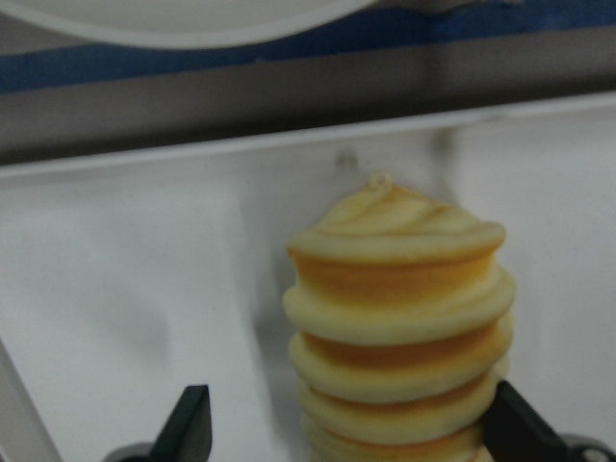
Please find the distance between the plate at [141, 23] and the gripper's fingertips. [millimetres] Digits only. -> 130
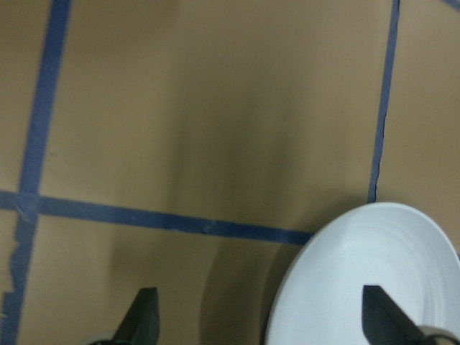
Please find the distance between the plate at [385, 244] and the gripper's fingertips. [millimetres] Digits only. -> 153
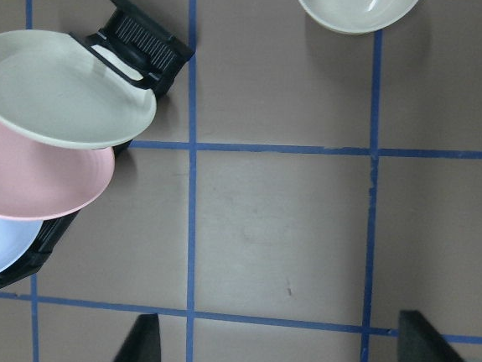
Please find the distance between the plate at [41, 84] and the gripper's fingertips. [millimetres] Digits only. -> 416
